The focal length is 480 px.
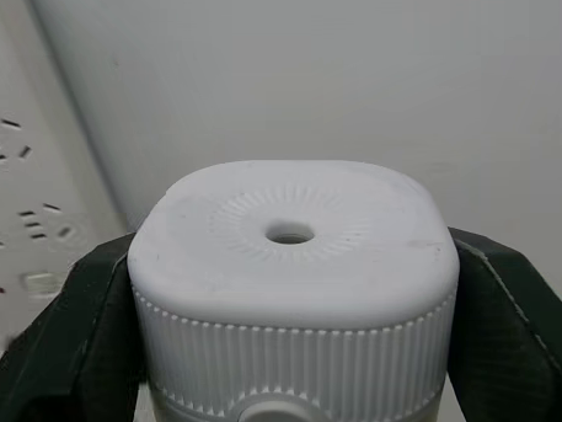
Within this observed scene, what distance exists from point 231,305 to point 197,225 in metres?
0.022

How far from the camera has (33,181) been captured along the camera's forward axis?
0.194 meters

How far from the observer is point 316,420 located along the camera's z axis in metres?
0.072

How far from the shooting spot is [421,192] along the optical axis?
9.9cm

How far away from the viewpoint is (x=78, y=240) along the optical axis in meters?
0.208

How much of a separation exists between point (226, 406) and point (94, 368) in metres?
0.022

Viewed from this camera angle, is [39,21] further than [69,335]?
Yes

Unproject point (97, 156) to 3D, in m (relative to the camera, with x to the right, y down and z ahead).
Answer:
(-0.087, -0.026, 0.220)

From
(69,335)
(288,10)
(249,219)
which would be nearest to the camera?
(69,335)

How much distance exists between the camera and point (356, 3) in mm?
191

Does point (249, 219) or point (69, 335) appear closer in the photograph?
point (69, 335)

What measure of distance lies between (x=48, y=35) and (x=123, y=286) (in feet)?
0.543

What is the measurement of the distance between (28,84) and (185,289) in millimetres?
146

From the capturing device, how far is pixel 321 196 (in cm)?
9.9

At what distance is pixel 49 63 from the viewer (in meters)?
0.180

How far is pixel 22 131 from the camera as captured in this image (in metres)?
0.183

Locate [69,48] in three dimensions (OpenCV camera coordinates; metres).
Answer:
(-0.094, -0.072, 0.202)

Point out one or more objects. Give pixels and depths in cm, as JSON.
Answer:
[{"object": "heater", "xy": [292, 304], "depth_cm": 6.7}]
